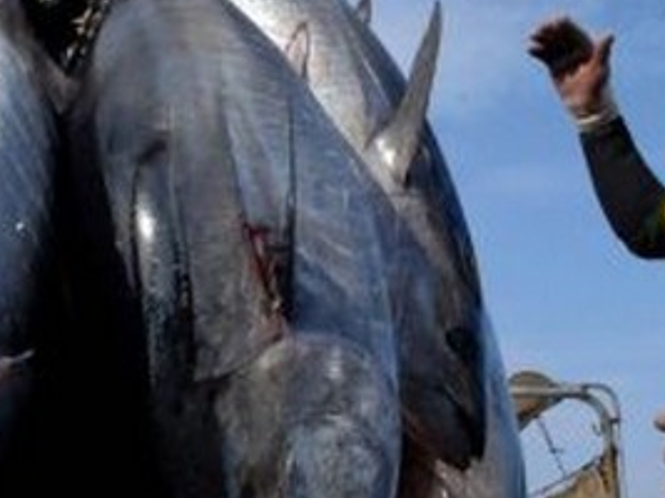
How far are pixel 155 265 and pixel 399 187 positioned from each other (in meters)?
0.44

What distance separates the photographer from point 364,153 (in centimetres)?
240

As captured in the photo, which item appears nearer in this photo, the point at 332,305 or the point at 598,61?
the point at 332,305

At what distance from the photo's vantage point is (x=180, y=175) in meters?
2.10

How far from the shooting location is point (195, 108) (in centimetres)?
218

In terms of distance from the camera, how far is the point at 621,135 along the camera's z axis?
12.1 ft

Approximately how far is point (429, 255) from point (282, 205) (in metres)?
0.30

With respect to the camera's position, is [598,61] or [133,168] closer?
[133,168]

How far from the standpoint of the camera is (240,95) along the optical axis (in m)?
2.20

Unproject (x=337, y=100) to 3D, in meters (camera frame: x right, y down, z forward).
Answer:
(0.01, -0.22, 2.50)

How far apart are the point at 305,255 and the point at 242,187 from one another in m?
0.14

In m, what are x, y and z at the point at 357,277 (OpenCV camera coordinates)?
(0.03, 0.03, 2.00)

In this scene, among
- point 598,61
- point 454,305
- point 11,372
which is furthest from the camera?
point 598,61

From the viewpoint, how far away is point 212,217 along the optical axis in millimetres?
2047

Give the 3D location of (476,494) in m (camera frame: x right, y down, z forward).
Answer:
(0.18, 0.31, 2.08)

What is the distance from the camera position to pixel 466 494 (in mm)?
2073

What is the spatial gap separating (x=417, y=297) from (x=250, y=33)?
466 millimetres

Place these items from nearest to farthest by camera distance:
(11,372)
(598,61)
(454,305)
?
(11,372)
(454,305)
(598,61)

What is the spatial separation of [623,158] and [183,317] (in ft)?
6.26

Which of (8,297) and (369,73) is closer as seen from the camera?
(8,297)

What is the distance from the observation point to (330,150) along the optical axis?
215 centimetres

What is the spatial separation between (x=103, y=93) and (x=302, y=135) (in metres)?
0.31

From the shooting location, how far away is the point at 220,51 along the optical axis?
228 centimetres
